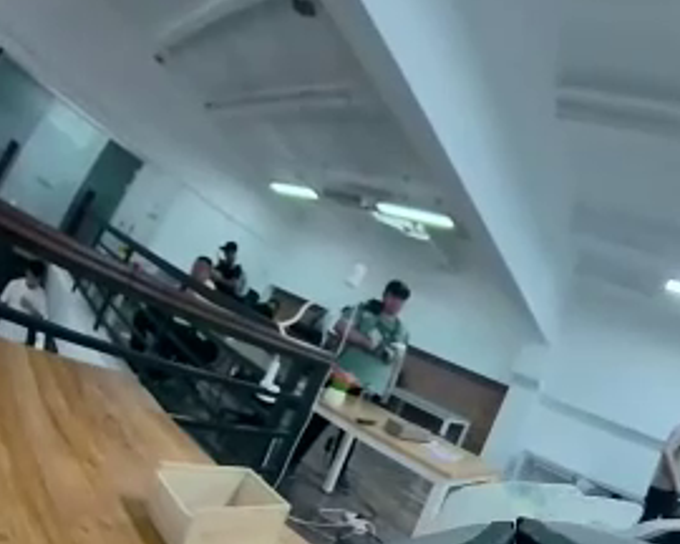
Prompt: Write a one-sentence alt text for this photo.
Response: A tilted, blurry view of a bright workspace with several people, wooden-topped tables and a dark metal railing.

Prompt: camera to the spot seen at (220,512) distance pls
(in metres)
Response: 0.57

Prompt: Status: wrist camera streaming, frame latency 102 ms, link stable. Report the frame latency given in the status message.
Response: The frame latency is 102 ms.

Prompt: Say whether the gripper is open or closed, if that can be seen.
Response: Can't tell from this view

Prompt: Tell me the distance from the camera to the spot at (414,434). (in metres)
Response: 2.29

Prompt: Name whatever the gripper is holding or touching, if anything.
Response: Nothing that can be made out

Prompt: Depth to the spot at (419,6), please. (in metres)
Response: 1.86

Prompt: In terms of distance to the camera, which is greater: the spot at (459,180) or the spot at (610,306)?
Response: spot at (610,306)

